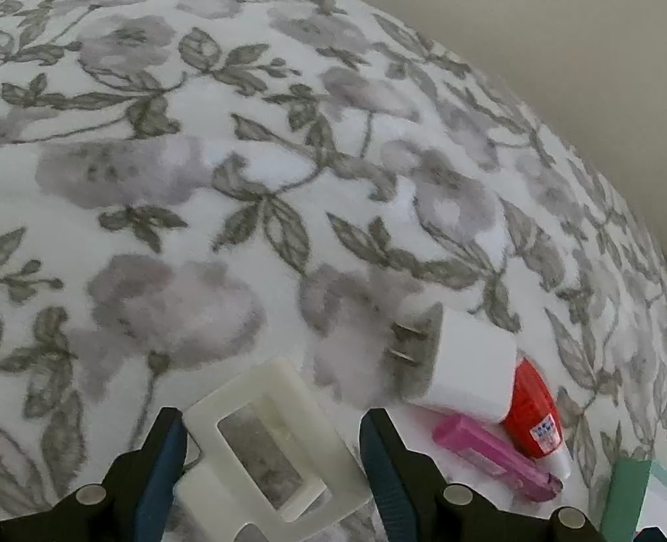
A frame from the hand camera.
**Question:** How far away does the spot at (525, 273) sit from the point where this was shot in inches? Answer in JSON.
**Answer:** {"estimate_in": 9.0}

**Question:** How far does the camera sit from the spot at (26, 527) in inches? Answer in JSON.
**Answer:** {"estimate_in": 2.0}

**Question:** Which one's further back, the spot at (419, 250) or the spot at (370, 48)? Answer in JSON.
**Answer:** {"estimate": "spot at (370, 48)"}

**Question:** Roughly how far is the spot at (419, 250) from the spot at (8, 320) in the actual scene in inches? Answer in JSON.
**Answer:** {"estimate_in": 7.4}

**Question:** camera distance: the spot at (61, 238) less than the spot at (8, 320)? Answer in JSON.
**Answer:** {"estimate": false}

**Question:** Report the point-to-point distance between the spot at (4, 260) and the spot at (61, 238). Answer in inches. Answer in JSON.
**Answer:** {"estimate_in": 1.1}

